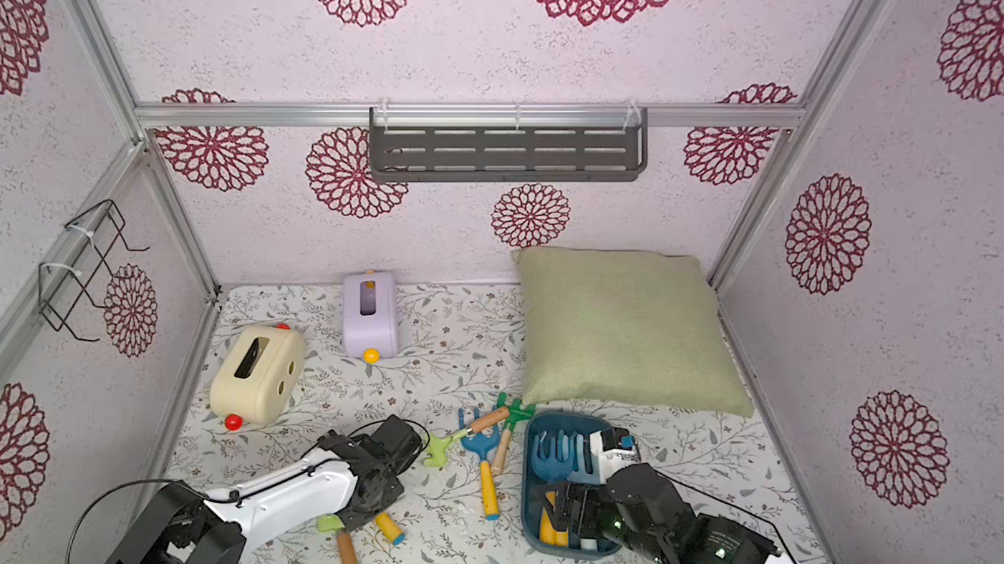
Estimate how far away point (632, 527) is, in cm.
61.3
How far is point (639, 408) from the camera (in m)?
1.031
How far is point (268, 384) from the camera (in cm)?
94.8
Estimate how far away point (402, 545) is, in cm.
86.5
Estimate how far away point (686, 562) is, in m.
0.563
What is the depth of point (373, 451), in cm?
70.8
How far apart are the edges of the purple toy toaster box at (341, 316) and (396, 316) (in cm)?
11.0
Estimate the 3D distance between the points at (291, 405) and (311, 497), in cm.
50.8
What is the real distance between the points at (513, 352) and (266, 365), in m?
0.498
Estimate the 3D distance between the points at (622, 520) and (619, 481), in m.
0.081
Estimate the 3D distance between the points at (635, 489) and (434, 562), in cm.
39.3
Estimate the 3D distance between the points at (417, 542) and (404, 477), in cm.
11.6
